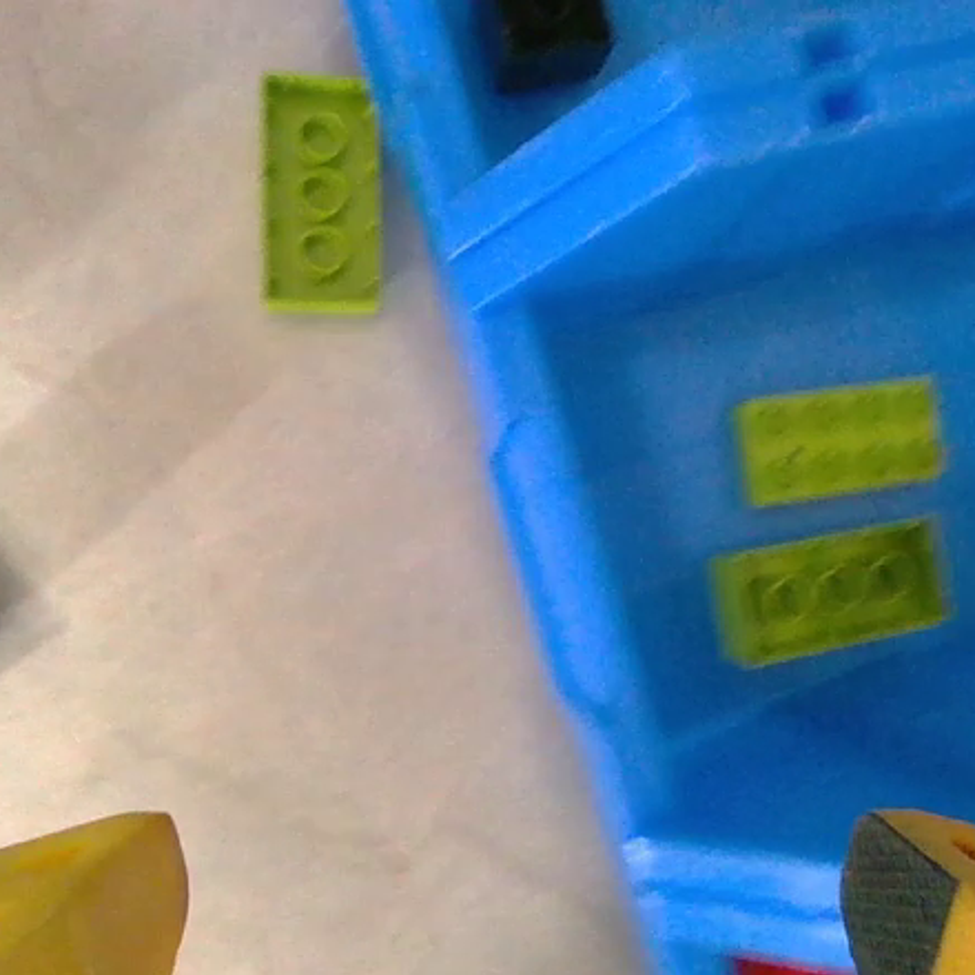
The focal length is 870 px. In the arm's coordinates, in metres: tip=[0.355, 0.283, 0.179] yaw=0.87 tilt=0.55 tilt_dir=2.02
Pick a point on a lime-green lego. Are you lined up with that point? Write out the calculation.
Lime-green lego: pixel (322, 131)
Where the gripper would land: (381, 680)
Gap right in the image ≈ -0.015 m
Gap up in the image ≈ 0.153 m
Image right, in the arm's axes = (cos(yaw), sin(yaw)) = (cos(0.87), sin(0.87)) = (0.645, 0.764)
Image up, in the arm's axes = (-sin(yaw), cos(yaw)) = (-0.764, 0.645)
Move = gap right · image right + gap up · image up = -0.015 · (0.645, 0.764) + 0.153 · (-0.764, 0.645) = (-0.127, 0.087) m
Goal = tip + move = (0.355, 0.283) + (-0.127, 0.087) = (0.228, 0.370) m
Length of the move = √((-0.127)² + 0.087²) = 0.154 m
Lined up (within 0.02 m)? 0.154 ≥ 0.02, so no
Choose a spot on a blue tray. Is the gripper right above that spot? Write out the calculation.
Blue tray: pixel (794, 193)
Where the gripper would land: (381, 680)
Gap right in the image ≈ 0.082 m
Gap up in the image ≈ 0.111 m
Image right, in the arm's axes = (cos(yaw), sin(yaw)) = (cos(0.87), sin(0.87)) = (0.645, 0.764)
Image up, in the arm's axes = (-sin(yaw), cos(yaw)) = (-0.764, 0.645)
Move = gap right · image right + gap up · image up = 0.082 · (0.645, 0.764) + 0.111 · (-0.764, 0.645) = (-0.032, 0.134) m
Goal = tip + move = (0.355, 0.283) + (-0.032, 0.134) = (0.323, 0.417) m
Length of the move = √((-0.032)² + 0.134²) = 0.138 m
Lined up (within 0.02 m)? 0.138 ≥ 0.02, so no
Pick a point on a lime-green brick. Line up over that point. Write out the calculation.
Lime-green brick: pixel (867, 437)
Where the gripper would land: (381, 680)
Gap right in the image ≈ 0.146 m
Gap up in the image ≈ 0.070 m
Image right, in the arm's axes = (cos(yaw), sin(yaw)) = (cos(0.87), sin(0.87)) = (0.645, 0.764)
Image up, in the arm's axes = (-sin(yaw), cos(yaw)) = (-0.764, 0.645)
Move = gap right · image right + gap up · image up = 0.146 · (0.645, 0.764) + 0.070 · (-0.764, 0.645) = (0.041, 0.157) m
Goal = tip + move = (0.355, 0.283) + (0.041, 0.157) = (0.396, 0.440) m
Length of the move = √(0.041² + 0.157²) = 0.162 m
Already lined up (within 0.02 m)? 0.162 ≥ 0.02, so no
